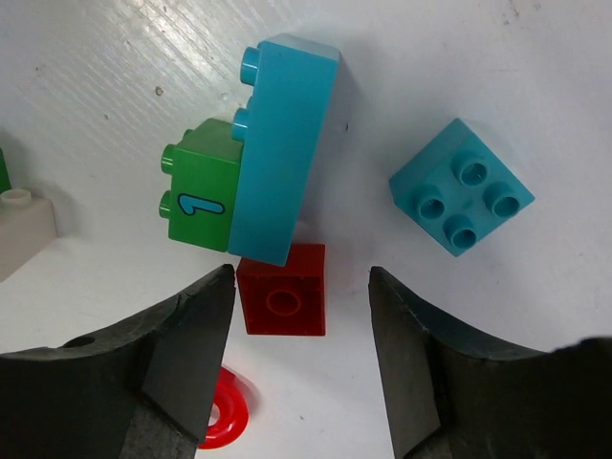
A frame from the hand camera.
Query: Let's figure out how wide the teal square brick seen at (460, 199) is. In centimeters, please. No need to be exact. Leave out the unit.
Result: 3
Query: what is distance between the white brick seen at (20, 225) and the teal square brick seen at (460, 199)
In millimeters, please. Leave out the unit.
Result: 156
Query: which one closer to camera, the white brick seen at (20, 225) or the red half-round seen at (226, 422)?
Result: white brick
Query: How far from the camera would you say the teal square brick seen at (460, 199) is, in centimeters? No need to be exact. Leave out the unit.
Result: 12
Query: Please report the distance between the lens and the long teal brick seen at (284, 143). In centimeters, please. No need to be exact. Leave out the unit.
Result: 10
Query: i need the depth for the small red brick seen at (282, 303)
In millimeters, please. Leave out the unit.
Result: 143
